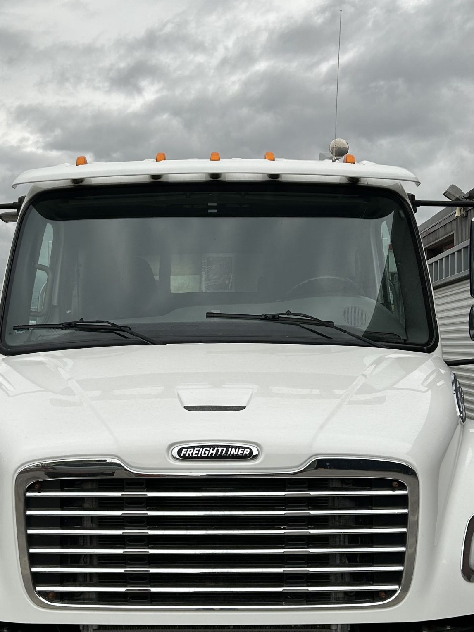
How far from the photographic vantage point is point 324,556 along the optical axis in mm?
2468

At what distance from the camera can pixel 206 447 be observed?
2.44 meters

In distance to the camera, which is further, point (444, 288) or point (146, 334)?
point (444, 288)

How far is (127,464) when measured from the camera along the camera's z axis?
243 centimetres

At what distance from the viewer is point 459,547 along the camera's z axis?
2496 mm

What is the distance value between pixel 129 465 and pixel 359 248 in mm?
1672

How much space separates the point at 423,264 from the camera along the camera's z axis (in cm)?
366

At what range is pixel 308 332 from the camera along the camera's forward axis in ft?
11.2

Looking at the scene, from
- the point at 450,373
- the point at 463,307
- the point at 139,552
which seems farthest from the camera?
the point at 463,307

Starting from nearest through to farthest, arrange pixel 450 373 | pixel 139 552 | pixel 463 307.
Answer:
pixel 139 552 → pixel 450 373 → pixel 463 307

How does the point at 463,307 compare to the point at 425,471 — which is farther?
the point at 463,307

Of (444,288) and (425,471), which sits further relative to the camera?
(444,288)

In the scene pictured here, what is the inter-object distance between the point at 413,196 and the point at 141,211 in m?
1.29

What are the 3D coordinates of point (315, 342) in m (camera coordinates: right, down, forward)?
(0.32, 0.11, 3.37)

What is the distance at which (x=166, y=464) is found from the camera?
242 cm

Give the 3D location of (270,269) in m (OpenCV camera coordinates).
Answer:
(0.14, -0.20, 3.60)

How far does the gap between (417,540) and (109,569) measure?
3.04 ft

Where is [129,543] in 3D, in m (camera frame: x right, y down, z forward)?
(-0.32, 0.68, 2.45)

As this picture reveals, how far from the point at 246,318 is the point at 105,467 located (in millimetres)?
1207

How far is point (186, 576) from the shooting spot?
8.06ft

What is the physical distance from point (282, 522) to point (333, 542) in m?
0.17

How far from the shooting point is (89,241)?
3.64m

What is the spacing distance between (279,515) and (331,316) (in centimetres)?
125
